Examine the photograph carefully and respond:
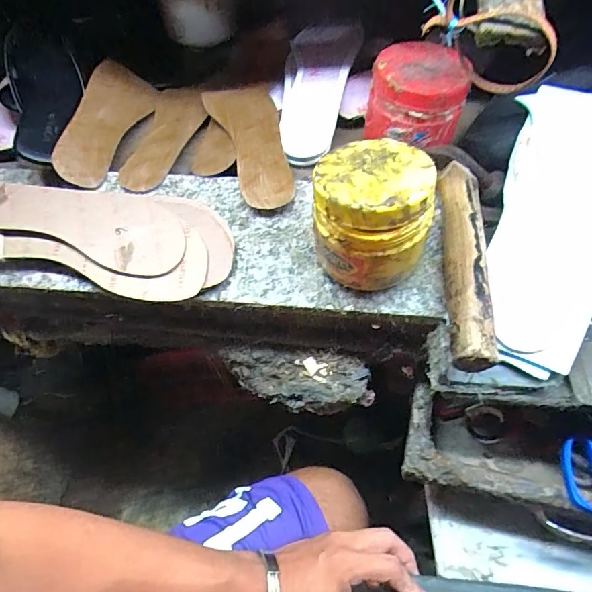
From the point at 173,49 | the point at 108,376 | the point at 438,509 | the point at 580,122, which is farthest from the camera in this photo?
the point at 108,376

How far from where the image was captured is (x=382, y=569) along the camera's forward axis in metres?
0.393

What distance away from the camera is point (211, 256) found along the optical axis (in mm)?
419

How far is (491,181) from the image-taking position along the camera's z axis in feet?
1.502

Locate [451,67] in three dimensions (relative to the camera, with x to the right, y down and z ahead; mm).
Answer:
(152, -223, 431)

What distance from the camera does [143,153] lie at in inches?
20.12

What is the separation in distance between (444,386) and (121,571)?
0.989 ft

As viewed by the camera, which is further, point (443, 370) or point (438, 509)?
point (438, 509)

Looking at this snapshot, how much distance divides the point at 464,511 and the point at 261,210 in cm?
38.0

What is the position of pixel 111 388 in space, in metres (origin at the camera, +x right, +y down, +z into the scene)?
(-0.435, 0.219, 1.040)

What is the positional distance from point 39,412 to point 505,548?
38.29 inches

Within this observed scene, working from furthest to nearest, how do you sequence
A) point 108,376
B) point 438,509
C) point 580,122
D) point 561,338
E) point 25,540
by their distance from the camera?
point 108,376 → point 438,509 → point 580,122 → point 561,338 → point 25,540

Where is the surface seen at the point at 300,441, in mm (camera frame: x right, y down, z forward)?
(9, 311, 941)

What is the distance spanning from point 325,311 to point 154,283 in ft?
0.522

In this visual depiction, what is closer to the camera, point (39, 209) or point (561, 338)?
point (561, 338)

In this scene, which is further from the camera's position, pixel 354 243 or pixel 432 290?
pixel 432 290

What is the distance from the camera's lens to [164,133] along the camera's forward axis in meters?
0.532

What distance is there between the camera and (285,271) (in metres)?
0.422

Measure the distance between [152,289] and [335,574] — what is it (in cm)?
30.4

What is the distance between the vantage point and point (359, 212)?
0.314 m

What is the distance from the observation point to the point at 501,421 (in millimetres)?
447

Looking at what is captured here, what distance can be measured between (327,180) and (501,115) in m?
0.246

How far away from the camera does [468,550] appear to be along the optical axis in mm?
449
